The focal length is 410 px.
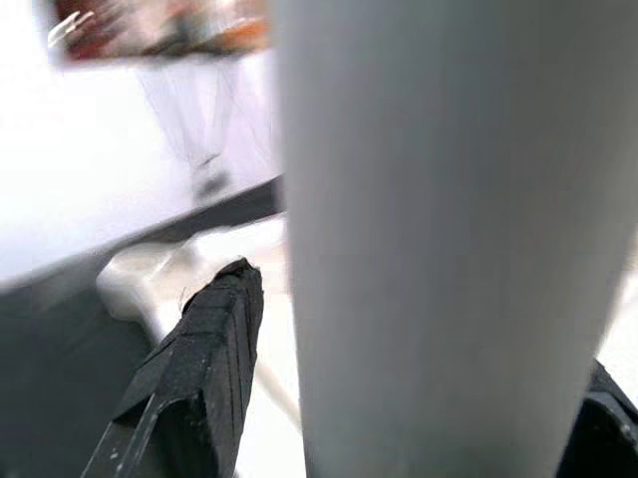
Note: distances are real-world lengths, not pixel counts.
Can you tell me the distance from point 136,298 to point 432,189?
0.397 meters

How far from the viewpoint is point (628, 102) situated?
3.7 centimetres

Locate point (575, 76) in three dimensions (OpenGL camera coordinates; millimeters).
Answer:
(23, 14, -35)

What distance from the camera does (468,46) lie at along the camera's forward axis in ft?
0.112

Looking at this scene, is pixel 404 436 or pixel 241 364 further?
pixel 241 364

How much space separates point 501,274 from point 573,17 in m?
0.024

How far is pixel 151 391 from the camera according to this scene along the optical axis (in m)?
0.062

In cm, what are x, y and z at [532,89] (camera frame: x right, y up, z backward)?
(1.9, 1.3, -3.6)

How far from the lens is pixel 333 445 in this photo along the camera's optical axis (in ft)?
0.210

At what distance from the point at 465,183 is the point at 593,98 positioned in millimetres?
13

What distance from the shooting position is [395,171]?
0.132ft

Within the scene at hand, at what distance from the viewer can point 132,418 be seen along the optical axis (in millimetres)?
60

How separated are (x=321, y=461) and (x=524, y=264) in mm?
48

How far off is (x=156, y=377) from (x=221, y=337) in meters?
0.012

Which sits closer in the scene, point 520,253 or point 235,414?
point 520,253

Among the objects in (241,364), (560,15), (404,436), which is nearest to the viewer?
(560,15)

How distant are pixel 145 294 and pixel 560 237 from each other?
1.306ft

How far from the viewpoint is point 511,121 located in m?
0.037

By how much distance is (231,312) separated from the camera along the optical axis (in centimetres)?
7.8

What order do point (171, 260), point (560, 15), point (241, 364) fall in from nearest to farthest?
point (560, 15) → point (241, 364) → point (171, 260)

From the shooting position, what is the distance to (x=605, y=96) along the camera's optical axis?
36 mm

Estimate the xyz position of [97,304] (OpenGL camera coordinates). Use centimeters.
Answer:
(-20.8, -6.4, -37.9)
